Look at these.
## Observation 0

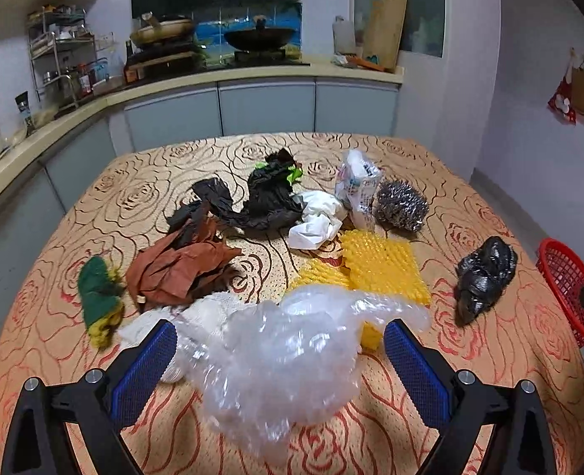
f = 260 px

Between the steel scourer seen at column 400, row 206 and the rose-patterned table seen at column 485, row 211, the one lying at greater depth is the rose-patterned table.
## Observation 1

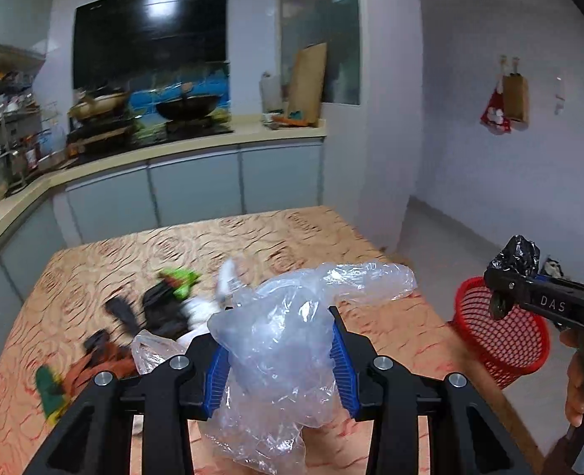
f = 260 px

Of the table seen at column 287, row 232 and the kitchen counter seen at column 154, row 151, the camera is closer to the table.
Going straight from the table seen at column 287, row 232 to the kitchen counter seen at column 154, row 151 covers sixty-seven centimetres.
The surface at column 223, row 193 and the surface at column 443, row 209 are one hundred ninety-four centimetres apart.
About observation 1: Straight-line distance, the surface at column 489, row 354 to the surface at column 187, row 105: one hundred seventeen centimetres.
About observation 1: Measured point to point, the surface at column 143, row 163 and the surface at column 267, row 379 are ninety-six centimetres apart.
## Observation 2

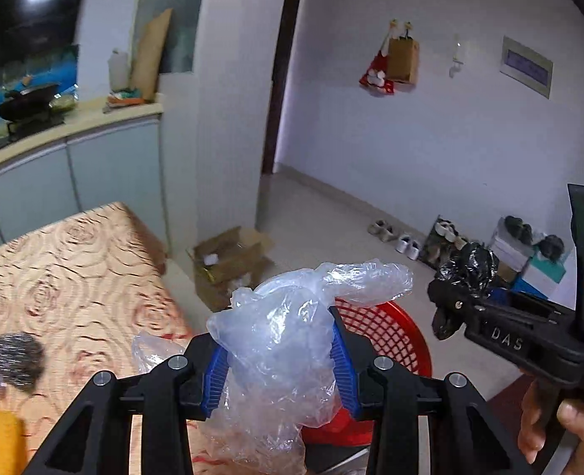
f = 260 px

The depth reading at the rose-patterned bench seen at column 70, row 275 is twenty-three centimetres.
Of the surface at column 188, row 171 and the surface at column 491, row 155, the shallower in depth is the surface at column 188, row 171.
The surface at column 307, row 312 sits ten centimetres from the camera.
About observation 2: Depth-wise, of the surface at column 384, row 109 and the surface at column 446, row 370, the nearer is the surface at column 446, row 370.
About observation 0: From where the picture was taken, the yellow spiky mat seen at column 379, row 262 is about nineteen centimetres away.
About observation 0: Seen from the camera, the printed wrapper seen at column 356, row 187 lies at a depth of twenty-one centimetres.
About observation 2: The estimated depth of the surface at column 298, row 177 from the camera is two hundred thirty-one centimetres.
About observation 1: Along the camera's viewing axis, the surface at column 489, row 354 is twenty-three centimetres out.
